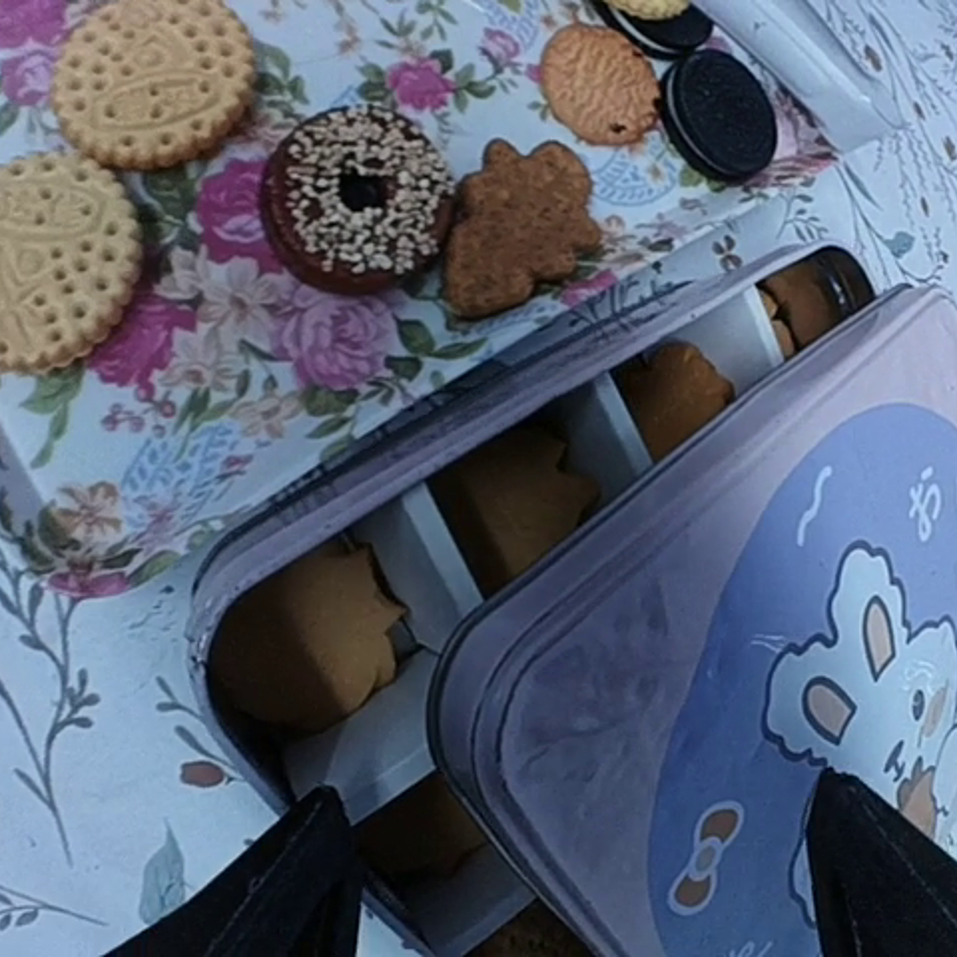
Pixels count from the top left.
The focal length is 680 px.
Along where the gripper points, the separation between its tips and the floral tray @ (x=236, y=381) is 6.9 centimetres.
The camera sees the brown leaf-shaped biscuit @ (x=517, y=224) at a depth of 15.8 centimetres.
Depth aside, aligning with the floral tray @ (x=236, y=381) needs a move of 7.5 centimetres left and 4.8 centimetres up.
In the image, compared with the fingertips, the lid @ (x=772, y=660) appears higher.
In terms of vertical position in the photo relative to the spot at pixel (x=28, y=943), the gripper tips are further up.
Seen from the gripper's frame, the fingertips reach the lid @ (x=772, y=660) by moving 3.6 centimetres right, 0.4 centimetres up and 3.2 centimetres forward.
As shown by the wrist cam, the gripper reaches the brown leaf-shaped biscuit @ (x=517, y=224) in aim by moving up.
